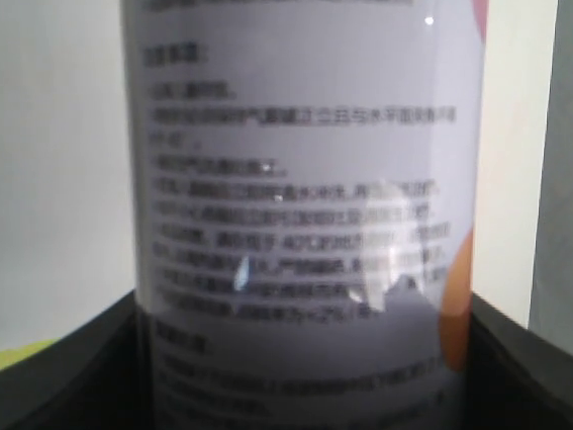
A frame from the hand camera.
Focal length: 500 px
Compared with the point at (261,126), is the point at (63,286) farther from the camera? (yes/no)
Yes.
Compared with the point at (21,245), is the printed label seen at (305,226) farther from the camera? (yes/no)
No.
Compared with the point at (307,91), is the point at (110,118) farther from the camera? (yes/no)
Yes.
